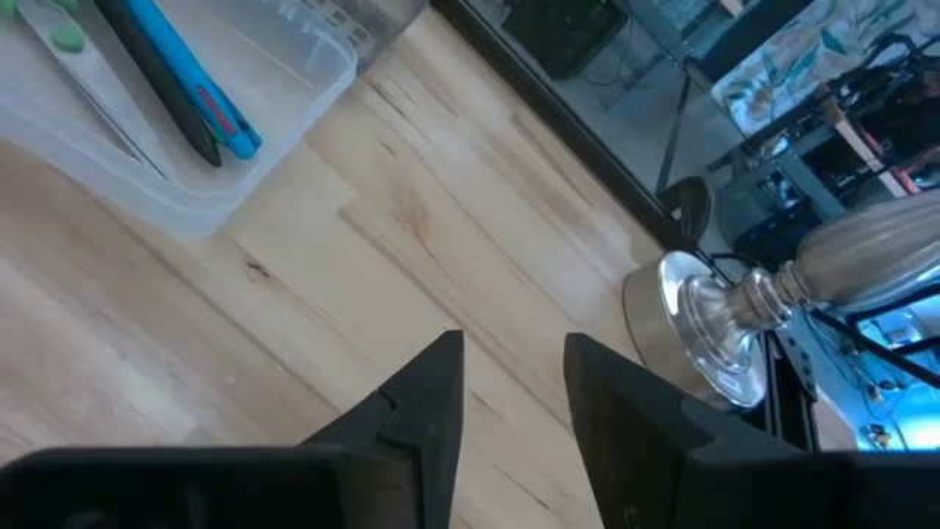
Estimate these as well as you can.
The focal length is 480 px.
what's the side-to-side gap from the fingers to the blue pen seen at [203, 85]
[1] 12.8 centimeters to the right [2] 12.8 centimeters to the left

2

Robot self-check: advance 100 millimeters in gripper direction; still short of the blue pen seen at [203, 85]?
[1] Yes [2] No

1

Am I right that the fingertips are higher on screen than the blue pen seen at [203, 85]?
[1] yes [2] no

2

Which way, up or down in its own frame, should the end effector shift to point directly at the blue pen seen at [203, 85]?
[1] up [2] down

1

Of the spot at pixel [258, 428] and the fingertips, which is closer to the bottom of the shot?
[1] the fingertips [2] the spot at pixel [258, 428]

2

